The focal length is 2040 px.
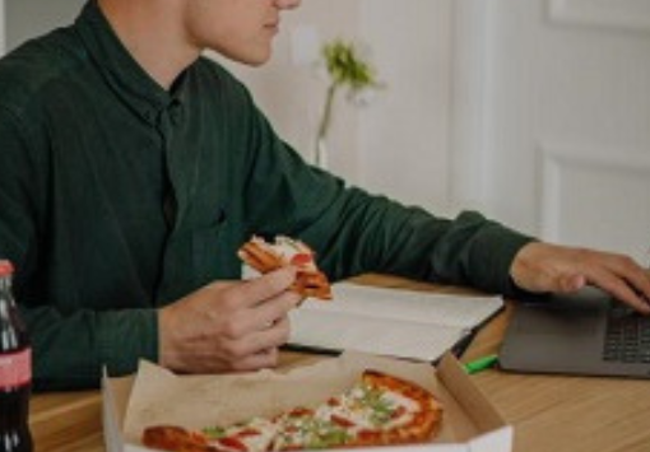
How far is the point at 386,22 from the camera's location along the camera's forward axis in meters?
4.85

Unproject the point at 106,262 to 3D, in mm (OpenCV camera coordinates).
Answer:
(-275, 47, 2556)

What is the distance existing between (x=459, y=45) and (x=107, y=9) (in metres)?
2.21

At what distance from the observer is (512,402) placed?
227 cm

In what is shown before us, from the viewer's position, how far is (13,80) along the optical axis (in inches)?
98.3

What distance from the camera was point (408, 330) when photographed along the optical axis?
246 cm

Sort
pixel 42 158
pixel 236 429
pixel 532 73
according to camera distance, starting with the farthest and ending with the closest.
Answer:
pixel 532 73, pixel 42 158, pixel 236 429

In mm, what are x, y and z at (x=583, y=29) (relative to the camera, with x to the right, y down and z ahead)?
(579, -441, 4581)

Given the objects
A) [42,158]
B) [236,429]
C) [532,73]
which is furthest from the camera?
[532,73]

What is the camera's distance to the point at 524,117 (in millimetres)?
4724

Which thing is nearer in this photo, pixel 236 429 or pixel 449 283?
pixel 236 429

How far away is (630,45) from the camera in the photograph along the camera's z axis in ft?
14.8

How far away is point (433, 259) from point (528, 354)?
356 millimetres

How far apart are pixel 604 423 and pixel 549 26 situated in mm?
2541

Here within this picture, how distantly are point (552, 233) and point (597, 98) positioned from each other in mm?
343

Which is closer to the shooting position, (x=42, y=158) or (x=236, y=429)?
(x=236, y=429)

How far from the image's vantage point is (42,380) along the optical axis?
2247 millimetres

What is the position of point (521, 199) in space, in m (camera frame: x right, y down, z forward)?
(0.46, -0.06, 4.76)

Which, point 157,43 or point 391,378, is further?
point 157,43

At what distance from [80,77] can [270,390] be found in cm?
61

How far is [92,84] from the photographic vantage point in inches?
101

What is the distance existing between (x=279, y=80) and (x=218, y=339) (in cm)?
276

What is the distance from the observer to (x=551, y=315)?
103 inches
